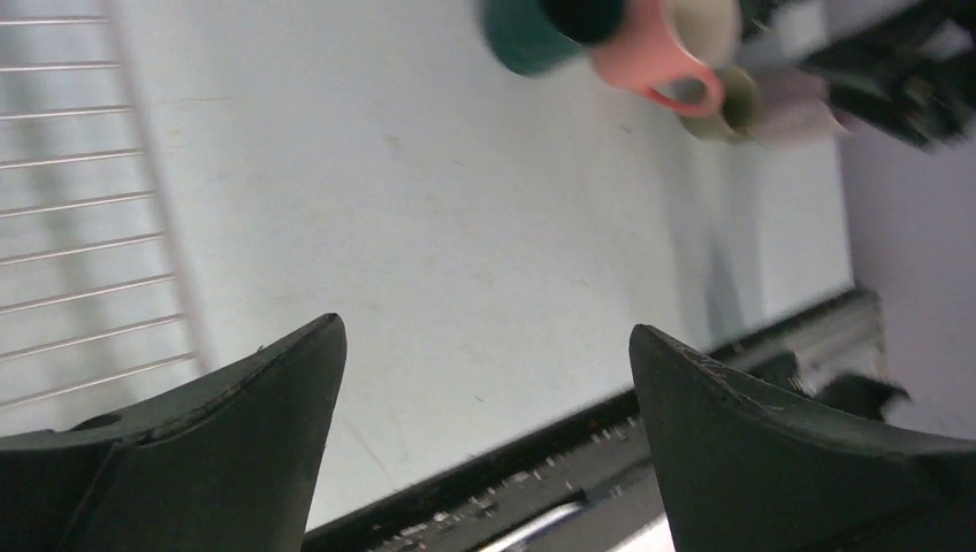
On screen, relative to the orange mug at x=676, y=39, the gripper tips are lower.
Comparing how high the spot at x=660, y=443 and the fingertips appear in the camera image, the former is lower.
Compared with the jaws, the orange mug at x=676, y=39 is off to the right.
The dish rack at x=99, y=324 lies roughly 28.2 centimeters from the fingertips.
